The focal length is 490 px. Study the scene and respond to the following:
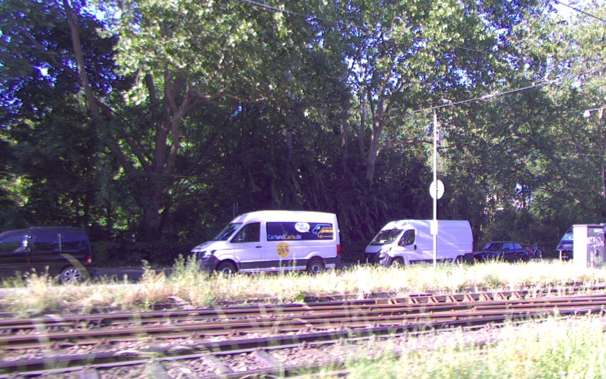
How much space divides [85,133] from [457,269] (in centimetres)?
1727

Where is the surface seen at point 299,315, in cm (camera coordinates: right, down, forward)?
(-5, 215, 860)

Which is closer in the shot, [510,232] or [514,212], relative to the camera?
[510,232]

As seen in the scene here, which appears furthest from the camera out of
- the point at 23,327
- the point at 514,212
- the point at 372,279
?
the point at 514,212

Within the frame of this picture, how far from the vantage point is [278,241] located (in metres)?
18.8

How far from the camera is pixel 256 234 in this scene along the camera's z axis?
18.5 meters

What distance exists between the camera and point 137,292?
10036mm

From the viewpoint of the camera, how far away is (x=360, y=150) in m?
31.0

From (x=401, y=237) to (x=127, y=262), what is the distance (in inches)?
480

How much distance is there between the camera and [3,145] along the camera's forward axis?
2252 cm

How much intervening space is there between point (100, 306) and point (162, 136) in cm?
1647

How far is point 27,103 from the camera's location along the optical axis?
21.4 metres

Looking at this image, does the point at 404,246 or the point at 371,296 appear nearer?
the point at 371,296

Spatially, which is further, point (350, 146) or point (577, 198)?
point (577, 198)

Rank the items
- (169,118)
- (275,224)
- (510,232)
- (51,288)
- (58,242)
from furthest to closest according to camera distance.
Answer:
(510,232) → (169,118) → (275,224) → (58,242) → (51,288)

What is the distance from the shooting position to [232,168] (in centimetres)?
2400

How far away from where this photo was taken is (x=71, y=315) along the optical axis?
8347 millimetres

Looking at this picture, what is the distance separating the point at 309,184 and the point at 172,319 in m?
20.4

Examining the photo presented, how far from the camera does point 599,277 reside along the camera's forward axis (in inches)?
636

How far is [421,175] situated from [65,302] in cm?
2458

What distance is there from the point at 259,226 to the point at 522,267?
953cm

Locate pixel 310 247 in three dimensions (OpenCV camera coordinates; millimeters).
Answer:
(318, 2232, 19448)

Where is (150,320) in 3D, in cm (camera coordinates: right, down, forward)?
(-263, 218, 870)
